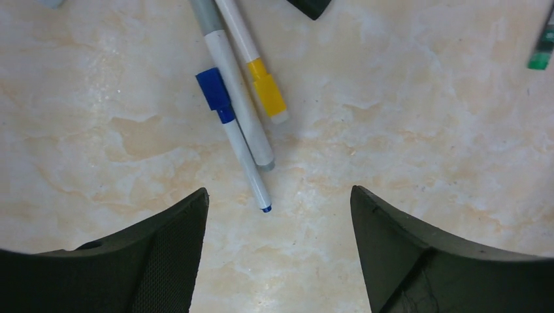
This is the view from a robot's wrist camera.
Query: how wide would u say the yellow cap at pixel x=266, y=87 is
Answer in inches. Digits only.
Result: 0.5
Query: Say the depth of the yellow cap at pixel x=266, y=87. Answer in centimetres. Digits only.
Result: 17.0
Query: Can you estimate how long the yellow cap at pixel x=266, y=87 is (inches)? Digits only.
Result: 1.6
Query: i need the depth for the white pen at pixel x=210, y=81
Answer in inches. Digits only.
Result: 6.4
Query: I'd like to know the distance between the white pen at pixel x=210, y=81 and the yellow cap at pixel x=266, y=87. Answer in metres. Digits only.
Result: 0.033
